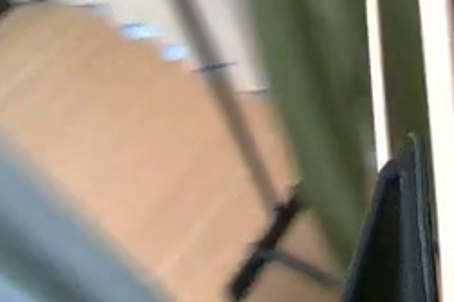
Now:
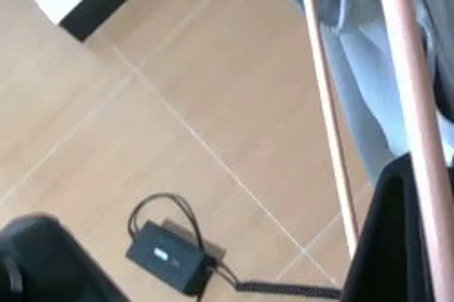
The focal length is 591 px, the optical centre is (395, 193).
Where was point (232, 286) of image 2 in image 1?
out of view
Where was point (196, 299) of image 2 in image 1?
out of view
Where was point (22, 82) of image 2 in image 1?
out of view
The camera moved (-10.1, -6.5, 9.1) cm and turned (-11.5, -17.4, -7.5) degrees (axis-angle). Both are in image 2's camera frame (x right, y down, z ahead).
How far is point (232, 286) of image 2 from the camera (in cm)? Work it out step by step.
Same point in image 1: out of view, so can't triangulate
Depth by eye ≈ 127.4 cm
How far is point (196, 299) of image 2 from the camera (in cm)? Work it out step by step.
Same point in image 1: out of view, so can't triangulate
Depth by eye ≈ 129.4 cm
